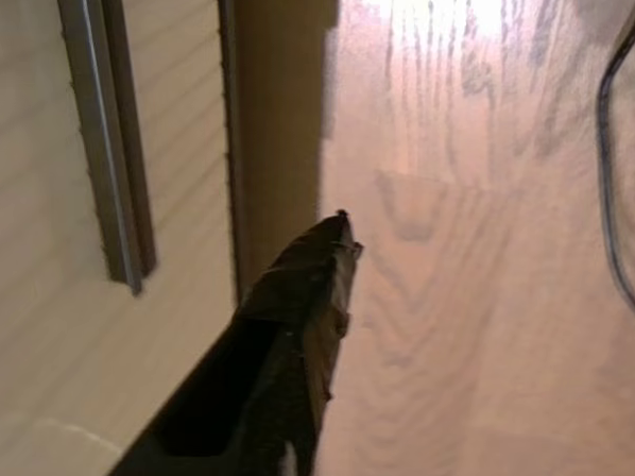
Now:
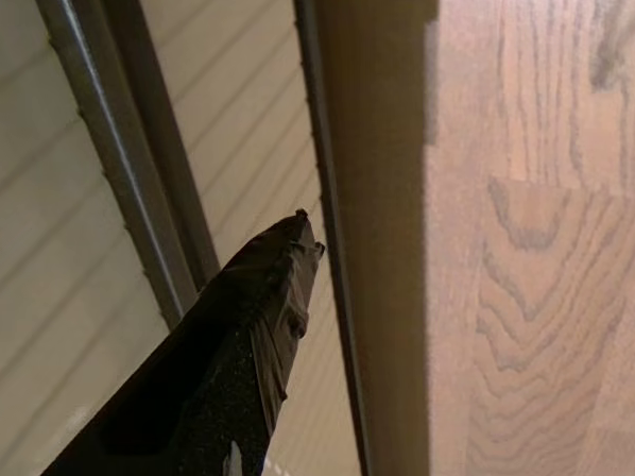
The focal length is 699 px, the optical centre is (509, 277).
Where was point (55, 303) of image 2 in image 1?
[18, 118]
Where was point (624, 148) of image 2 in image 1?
[492, 146]
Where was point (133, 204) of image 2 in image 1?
[85, 62]
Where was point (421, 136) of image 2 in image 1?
[319, 131]
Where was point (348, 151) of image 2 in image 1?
[253, 142]
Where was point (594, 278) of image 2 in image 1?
[469, 270]
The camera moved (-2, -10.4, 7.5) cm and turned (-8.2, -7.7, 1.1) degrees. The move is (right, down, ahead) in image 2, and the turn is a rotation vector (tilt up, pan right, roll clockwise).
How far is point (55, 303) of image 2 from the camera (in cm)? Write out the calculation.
Match in image 1: (18, 118)
Lens distortion: small
Corrected for the turn = (18, 118) rotated by (8.2, 7.7, -1.1) degrees = (127, 35)
Parallax in y = 35 − 303 = -268 px
Pixels from centre = 35 − 277 = -242 px
Depth = (focal length × move down − pixels from centre × move ahead) / parallax = (699 × (-10.4) − (-242) × 7.5) / (-268) = (-7269.6 − (-1815)) / (-268) = -5454.6 / (-268) = 20.4 cm
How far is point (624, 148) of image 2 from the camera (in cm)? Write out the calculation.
Match in image 1: (492, 146)
Lens distortion: small
Corrected for the turn = (492, 146) rotated by (8.2, 7.7, -1.1) degrees = (584, 37)
Parallax in y = 37 − 148 = -111 px
Pixels from centre = 37 − 277 = -240 px
Depth = (focal length × move down − pixels from centre × move ahead) / parallax = (699 × (-10.4) − (-240) × 7.5) / (-111) = (-7269.6 − (-1800)) / (-111) = -5469.6 / (-111) = 49.3 cm
